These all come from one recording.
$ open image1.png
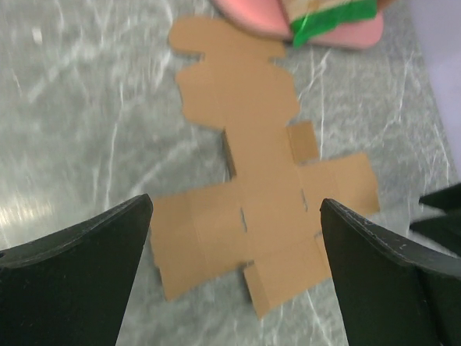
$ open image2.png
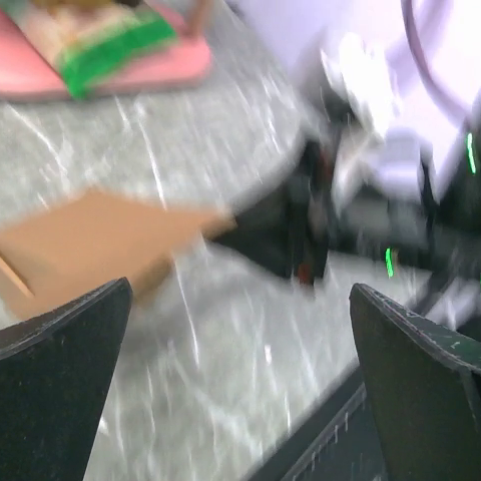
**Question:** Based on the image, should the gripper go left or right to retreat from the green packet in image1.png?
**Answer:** left

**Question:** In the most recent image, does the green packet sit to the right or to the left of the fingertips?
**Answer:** left

